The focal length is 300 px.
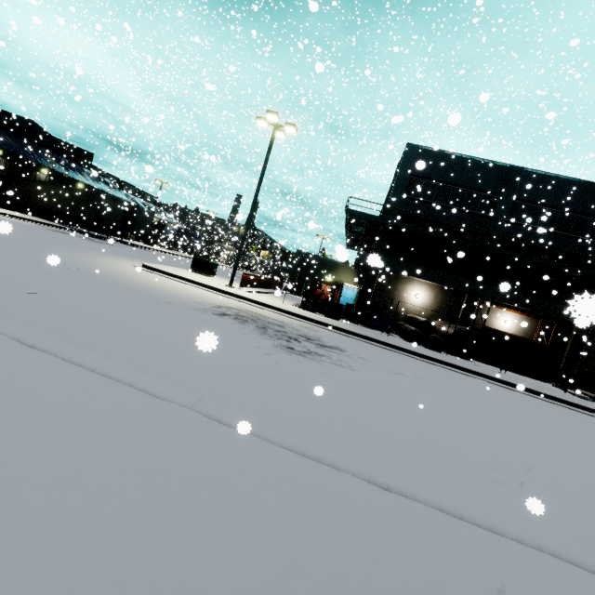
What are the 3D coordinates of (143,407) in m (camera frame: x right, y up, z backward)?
(-1.45, -1.04, -2.81)

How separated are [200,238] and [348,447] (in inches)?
3046

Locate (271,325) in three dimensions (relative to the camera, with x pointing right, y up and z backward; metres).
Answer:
(-0.92, -1.02, -10.75)

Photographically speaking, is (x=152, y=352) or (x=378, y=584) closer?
(x=378, y=584)

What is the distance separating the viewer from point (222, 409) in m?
3.16

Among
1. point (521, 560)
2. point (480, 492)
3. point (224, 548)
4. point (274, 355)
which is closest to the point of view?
point (224, 548)

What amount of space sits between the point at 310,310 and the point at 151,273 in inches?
362

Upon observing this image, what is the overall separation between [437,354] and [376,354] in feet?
19.1

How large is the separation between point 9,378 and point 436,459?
5.00 m

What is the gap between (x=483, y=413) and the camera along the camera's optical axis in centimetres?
752

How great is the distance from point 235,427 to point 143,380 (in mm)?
1179

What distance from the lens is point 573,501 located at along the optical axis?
13.6 feet

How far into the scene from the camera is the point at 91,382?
298 cm

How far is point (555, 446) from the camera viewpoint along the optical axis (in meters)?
6.52

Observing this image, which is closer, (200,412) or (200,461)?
(200,461)

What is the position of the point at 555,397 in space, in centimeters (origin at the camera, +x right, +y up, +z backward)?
(1108, -429, -1278)

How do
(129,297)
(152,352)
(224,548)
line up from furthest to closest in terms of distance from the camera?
(129,297)
(152,352)
(224,548)

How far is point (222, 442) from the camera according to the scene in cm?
266

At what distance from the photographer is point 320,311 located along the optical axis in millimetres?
18172

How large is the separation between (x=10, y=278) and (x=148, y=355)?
188 inches

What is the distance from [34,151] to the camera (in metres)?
33.6

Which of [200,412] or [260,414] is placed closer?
[200,412]

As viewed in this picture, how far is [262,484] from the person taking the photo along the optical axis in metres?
2.28
